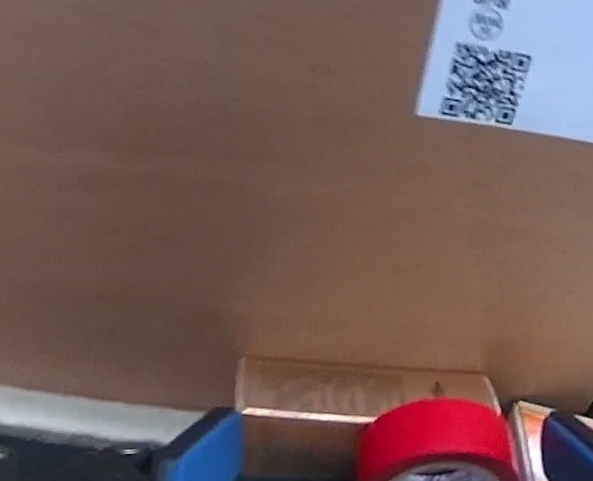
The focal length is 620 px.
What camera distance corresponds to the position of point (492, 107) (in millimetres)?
140

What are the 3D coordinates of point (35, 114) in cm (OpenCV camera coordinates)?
(-6.4, -3.1, 13.9)

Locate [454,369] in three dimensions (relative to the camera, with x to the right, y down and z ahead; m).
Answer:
(0.051, 0.042, 0.192)

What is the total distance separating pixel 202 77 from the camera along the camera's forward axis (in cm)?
13.6

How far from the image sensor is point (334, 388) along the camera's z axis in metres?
0.182

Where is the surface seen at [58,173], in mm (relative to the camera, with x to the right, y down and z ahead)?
(-61, -17, 149)

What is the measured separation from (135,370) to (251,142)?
0.087 meters

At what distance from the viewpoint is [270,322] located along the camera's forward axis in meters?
0.178

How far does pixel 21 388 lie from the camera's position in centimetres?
19.4

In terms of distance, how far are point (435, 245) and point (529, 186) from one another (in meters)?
0.030

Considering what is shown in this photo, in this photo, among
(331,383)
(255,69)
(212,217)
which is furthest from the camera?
(331,383)

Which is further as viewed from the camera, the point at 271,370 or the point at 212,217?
the point at 271,370

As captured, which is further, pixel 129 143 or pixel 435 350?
pixel 435 350

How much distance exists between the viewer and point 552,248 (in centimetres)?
16.4

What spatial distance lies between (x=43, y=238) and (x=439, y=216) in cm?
10.7

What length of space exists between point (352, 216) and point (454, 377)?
7.0 cm

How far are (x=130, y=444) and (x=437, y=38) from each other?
0.150m

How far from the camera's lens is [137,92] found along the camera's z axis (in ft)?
0.451

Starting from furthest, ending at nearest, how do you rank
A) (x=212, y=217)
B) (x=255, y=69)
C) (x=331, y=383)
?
(x=331, y=383) → (x=212, y=217) → (x=255, y=69)

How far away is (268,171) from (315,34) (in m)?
0.036

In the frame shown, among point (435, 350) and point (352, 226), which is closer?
point (352, 226)

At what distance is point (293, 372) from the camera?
184 millimetres

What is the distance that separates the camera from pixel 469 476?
0.156m
